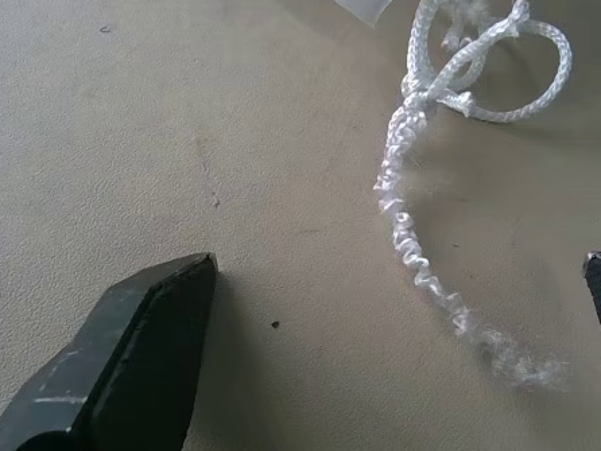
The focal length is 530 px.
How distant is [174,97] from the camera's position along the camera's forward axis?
0.121 metres

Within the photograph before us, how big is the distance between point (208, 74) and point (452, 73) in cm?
5.5

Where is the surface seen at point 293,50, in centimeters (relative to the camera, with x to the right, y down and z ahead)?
(-0.2, -4.2, 12.9)

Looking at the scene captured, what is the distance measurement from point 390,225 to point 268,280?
1.09 inches

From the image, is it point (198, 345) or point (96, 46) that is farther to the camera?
point (96, 46)

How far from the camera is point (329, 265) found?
106 mm

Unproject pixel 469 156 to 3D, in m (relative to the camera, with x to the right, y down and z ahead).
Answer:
(0.039, -0.016, 0.120)

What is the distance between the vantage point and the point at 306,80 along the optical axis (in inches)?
4.95

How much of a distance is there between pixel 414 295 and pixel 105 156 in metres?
0.069

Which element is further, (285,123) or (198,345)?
(285,123)

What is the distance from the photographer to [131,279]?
8.1cm

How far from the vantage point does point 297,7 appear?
0.135m

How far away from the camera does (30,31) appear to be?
0.415 feet

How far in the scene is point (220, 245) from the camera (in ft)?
0.350

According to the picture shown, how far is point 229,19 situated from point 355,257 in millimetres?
68

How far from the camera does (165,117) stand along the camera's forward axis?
11.9 cm

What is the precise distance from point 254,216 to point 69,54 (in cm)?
5.8

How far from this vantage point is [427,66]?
0.390 ft

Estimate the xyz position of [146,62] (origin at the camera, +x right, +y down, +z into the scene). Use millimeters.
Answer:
(-35, -37, 125)

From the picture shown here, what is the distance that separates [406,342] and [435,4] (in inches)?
3.11
